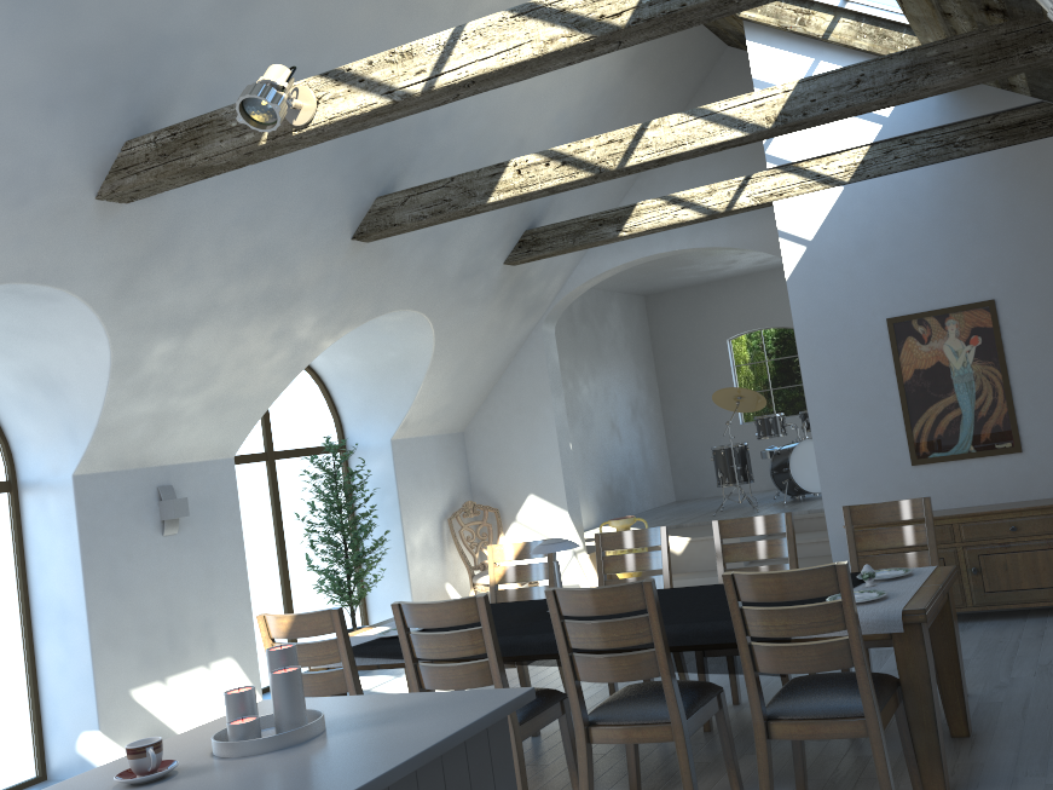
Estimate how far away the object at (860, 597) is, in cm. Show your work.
Endpoints: (828, 596), (884, 598)
Actual size ≈ 23.2 cm
Size in pixels = √((884 − 828)² + (598 − 596)²) = 56 px
Focal length ≈ 1070 px
Distance = focal length × actual size / size in pixels = 1070 × 23.2 / 56 = 443.3 cm
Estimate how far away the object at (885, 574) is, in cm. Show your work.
Endpoints: (858, 573), (912, 573)
Actual size ≈ 24.8 cm
Size in pixels = 912 − 858 = 54 px
Distance = focal length × actual size / size in pixels = 1070 × 24.8 / 54 = 491.4 cm
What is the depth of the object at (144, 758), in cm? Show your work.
Endpoints: (144, 738), (144, 775)
Actual size ≈ 9.5 cm
Size in pixels = 775 − 738 = 37 px
Distance = focal length × actual size / size in pixels = 1070 × 9.5 / 37 = 274.7 cm
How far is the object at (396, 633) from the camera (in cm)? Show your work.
Endpoints: (379, 633), (419, 632)
Actual size ≈ 19.7 cm
Size in pixels = √((419 − 379)² + (633 − 632)²) = 40 px
Distance = focal length × actual size / size in pixels = 1070 × 19.7 / 40 = 527.0 cm
